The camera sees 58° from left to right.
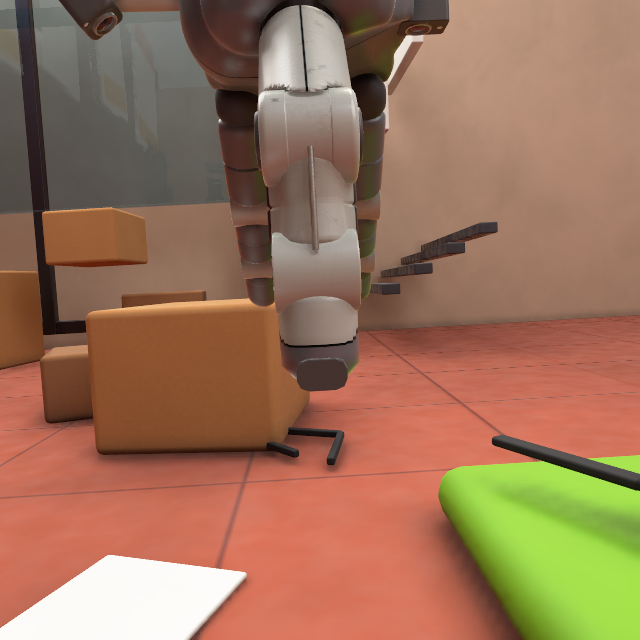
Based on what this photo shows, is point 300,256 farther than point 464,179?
No

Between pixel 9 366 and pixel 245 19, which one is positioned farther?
pixel 9 366

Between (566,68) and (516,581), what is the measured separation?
2660mm

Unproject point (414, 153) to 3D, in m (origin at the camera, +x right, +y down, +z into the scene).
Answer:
(0.408, -0.719, 2.500)

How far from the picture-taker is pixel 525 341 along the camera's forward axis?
1.839m

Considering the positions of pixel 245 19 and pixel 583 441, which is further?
pixel 583 441

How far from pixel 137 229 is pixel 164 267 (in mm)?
608

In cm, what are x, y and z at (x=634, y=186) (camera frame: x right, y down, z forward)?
(137.7, -58.5, 253.4)

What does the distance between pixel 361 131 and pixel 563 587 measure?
273mm

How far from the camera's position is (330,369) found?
172 millimetres

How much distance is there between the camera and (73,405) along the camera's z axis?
1023 mm

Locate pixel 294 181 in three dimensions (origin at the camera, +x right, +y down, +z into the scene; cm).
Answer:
(-0.8, -4.1, 17.1)

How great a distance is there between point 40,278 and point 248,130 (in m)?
2.189

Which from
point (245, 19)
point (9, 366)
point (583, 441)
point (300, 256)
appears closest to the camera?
point (300, 256)

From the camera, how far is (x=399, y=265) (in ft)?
8.293

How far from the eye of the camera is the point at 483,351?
1.657 m

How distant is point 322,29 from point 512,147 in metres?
2.547

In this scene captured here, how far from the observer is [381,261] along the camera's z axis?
252.5 cm

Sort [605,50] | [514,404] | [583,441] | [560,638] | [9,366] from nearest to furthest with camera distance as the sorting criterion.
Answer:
1. [560,638]
2. [583,441]
3. [514,404]
4. [9,366]
5. [605,50]

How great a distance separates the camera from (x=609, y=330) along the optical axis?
2022mm

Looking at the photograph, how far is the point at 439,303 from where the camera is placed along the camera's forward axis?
2543 millimetres

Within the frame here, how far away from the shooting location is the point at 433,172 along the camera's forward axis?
2507 millimetres

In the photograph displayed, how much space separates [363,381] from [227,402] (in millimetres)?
553
